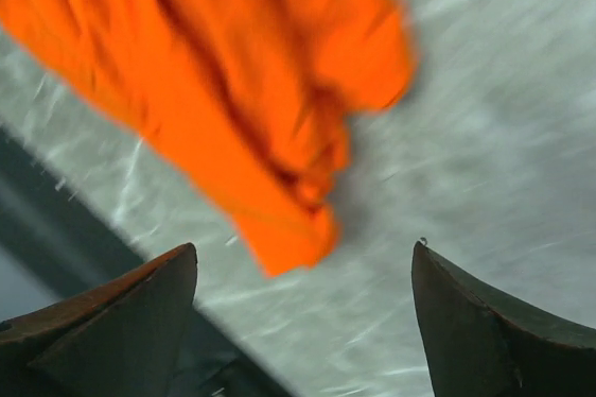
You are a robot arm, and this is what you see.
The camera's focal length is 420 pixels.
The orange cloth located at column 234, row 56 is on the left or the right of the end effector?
Left.
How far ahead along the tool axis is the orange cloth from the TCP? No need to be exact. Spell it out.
Eight centimetres.
